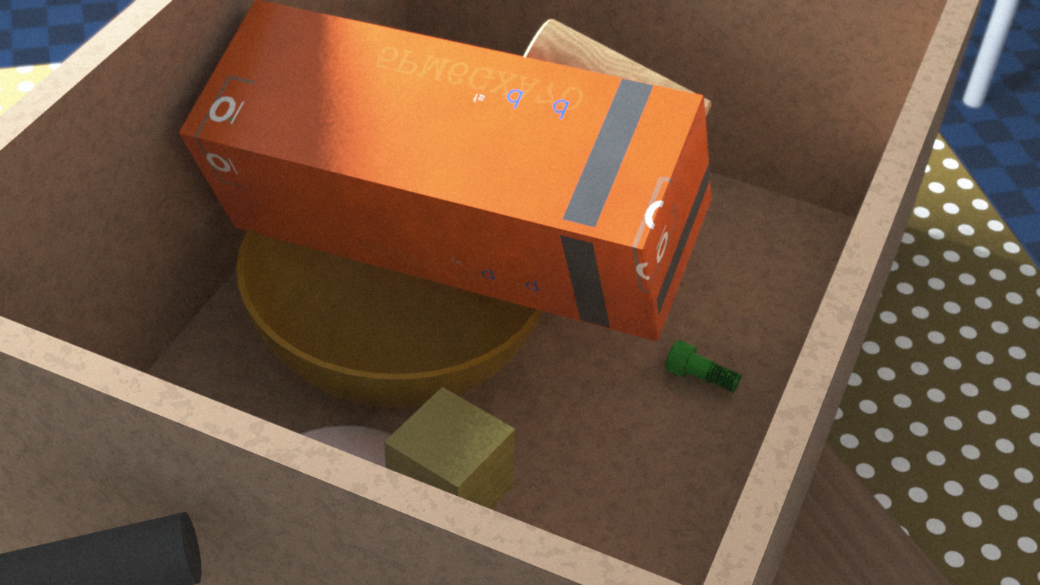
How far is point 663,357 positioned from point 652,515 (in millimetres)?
93

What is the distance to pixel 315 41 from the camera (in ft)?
1.999

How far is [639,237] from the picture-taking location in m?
0.539

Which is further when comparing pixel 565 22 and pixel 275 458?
pixel 565 22

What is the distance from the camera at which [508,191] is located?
1.830 ft

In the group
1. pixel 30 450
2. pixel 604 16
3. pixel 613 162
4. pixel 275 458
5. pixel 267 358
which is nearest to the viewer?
pixel 275 458

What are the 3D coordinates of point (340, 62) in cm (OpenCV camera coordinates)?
(-7.3, -9.4, 60.2)

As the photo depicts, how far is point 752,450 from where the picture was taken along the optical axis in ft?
2.134

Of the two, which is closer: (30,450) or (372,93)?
(30,450)

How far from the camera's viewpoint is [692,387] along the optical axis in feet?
2.214

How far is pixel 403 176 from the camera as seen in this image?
1.866 ft

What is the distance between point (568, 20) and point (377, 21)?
0.329 feet

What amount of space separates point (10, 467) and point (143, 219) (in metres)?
0.155

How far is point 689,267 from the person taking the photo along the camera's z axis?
0.733 meters

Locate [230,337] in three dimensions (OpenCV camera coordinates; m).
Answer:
(-0.133, 0.021, 0.679)

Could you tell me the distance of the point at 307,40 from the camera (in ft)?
2.001

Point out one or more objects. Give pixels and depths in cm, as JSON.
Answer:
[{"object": "bolt", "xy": [700, 367], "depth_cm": 66.9}]

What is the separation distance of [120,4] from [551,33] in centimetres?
171.0
